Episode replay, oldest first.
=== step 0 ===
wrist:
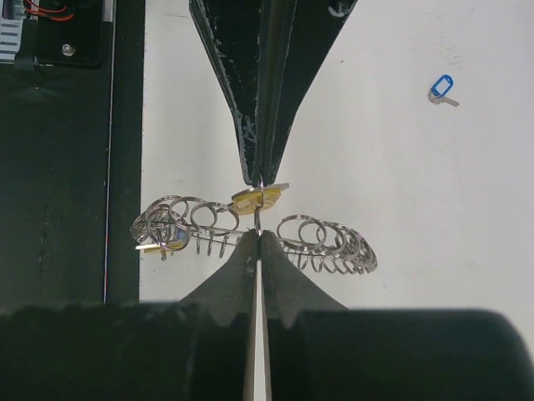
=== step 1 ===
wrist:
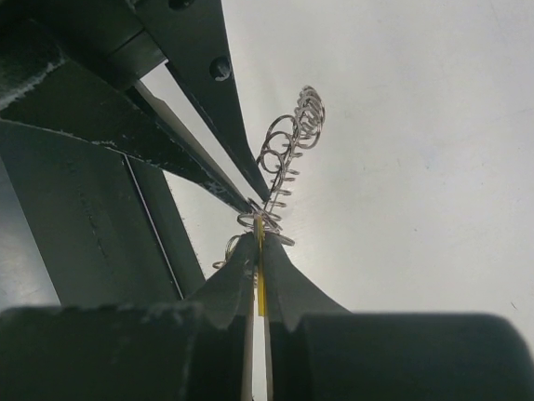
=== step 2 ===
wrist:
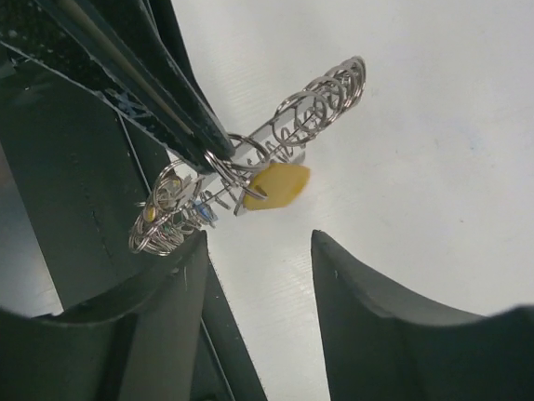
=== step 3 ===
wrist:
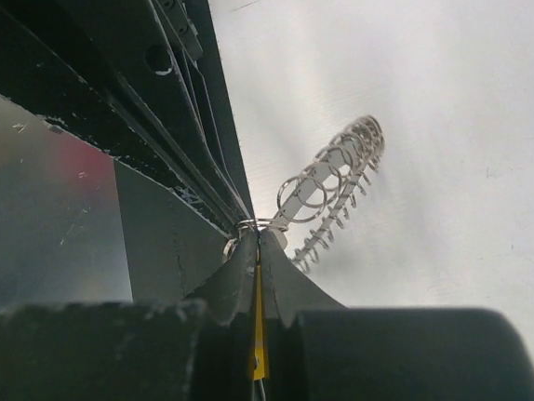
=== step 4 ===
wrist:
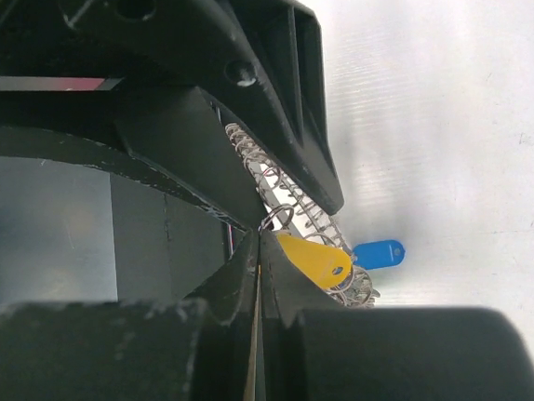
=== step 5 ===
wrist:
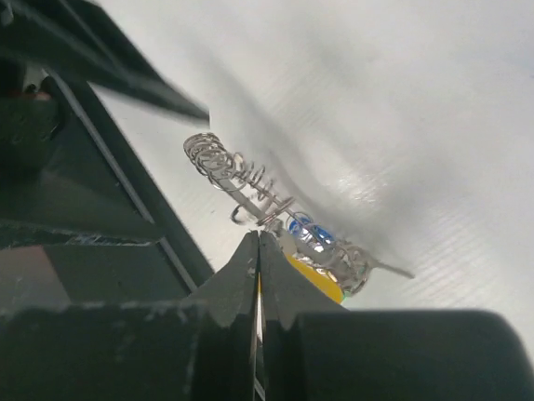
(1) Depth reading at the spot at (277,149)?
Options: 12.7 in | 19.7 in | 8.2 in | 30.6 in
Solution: 12.7 in
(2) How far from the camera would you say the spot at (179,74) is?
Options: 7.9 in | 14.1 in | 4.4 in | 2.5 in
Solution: 14.1 in
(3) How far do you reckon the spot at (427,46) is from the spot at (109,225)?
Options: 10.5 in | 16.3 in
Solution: 10.5 in
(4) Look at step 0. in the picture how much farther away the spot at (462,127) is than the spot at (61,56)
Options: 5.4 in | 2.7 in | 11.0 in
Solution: 5.4 in
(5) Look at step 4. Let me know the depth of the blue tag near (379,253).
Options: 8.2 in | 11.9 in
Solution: 11.9 in
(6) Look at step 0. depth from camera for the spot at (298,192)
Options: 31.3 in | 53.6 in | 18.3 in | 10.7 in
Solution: 18.3 in
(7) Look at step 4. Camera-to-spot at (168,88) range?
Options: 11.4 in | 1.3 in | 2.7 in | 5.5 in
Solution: 5.5 in
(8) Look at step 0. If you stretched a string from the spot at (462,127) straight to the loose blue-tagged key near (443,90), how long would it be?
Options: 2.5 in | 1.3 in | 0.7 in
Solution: 2.5 in
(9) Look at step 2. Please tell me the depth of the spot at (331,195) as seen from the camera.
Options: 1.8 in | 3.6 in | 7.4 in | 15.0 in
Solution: 15.0 in
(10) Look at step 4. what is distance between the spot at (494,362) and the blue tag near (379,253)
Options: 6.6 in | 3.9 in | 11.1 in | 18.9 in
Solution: 11.1 in
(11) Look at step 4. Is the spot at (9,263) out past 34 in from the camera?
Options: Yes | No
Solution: No
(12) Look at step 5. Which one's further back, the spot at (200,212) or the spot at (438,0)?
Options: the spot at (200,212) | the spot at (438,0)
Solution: the spot at (200,212)
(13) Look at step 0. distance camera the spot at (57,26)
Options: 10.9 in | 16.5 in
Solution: 16.5 in
